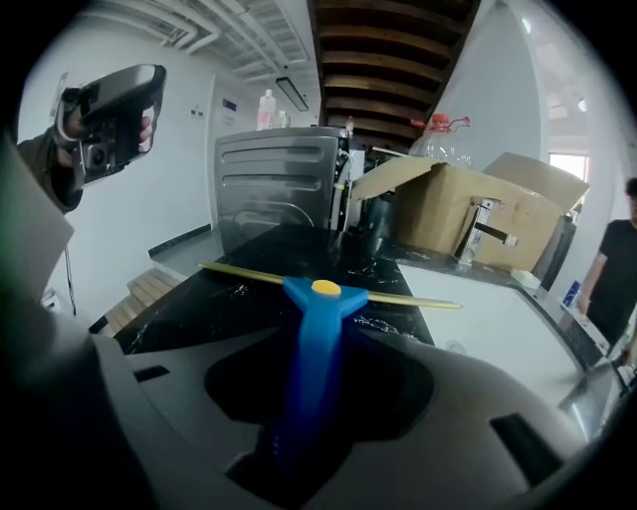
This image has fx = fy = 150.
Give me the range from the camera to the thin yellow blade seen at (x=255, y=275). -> 17.1 cm
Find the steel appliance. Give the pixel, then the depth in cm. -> (x=279, y=189), 49.8 cm
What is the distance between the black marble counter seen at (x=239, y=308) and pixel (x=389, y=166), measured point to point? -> 62.5 cm
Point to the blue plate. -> Not in this picture
